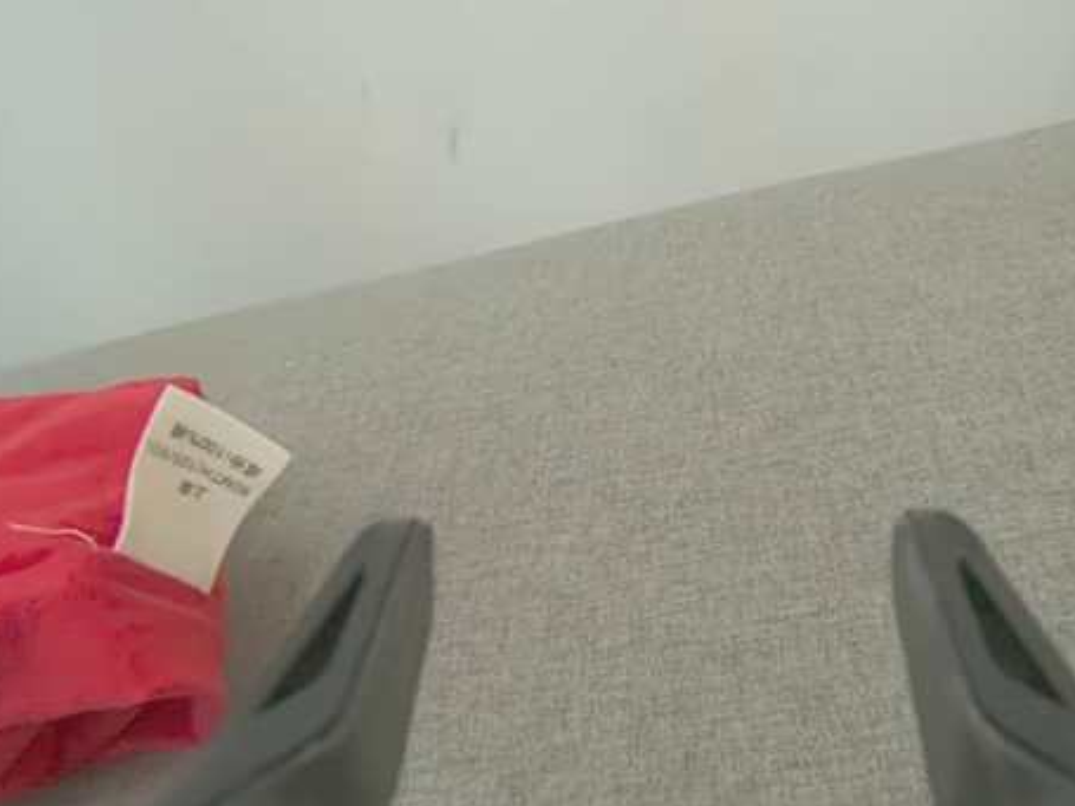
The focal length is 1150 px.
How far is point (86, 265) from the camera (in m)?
0.618
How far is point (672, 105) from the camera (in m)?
0.573
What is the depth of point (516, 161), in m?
0.589
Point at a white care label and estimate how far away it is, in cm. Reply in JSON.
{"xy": [202, 473], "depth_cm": 21.1}
